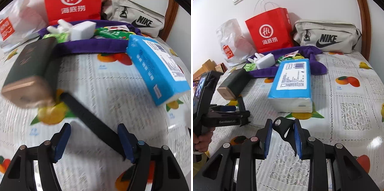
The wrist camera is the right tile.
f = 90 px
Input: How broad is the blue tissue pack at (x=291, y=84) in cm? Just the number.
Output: 8.6
